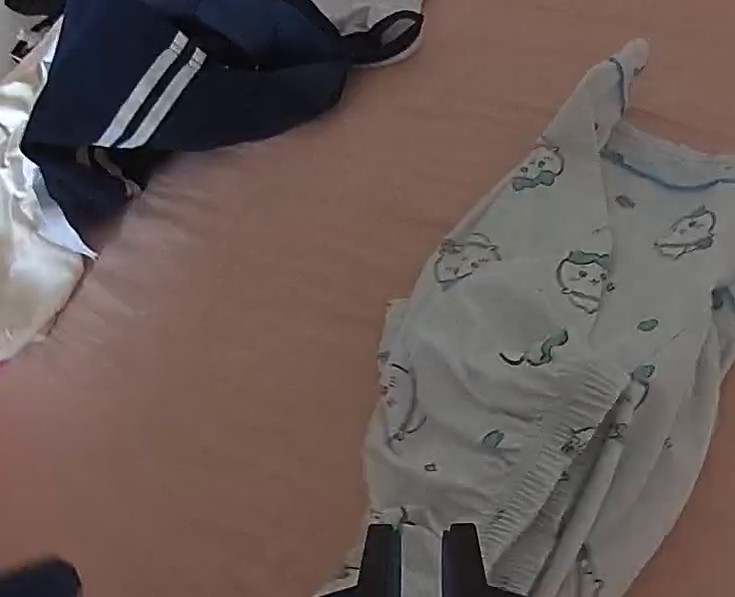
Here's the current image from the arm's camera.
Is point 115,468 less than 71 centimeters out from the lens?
yes
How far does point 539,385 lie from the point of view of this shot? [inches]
around 8.3 inches
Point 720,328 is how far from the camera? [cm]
around 23.0 centimeters
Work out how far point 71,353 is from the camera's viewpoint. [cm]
around 36.5 centimeters
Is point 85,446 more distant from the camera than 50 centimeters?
no
